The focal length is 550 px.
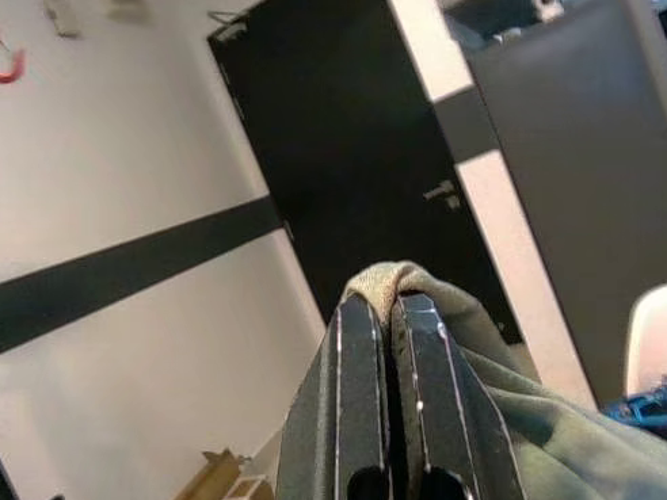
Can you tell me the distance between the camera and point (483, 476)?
0.224 feet

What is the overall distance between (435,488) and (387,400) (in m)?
0.014

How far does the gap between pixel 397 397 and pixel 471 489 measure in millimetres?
20

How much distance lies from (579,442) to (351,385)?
5.7 centimetres

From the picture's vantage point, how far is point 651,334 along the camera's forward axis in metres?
0.881

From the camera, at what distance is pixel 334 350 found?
86 mm

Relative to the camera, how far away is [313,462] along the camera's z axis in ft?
0.234

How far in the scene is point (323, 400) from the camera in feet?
0.254

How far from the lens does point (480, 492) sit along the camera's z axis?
0.067 m

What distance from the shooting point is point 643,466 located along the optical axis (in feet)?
0.324

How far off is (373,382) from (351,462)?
0.013 m

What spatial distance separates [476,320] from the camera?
0.375 feet

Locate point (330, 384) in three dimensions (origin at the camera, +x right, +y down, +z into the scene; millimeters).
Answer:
(0, 19, 79)

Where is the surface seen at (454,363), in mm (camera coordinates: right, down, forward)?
(17, 16, 80)

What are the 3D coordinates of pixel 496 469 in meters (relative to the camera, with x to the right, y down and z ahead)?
(0.020, 0.027, 0.069)

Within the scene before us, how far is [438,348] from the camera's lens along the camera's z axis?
8.3cm
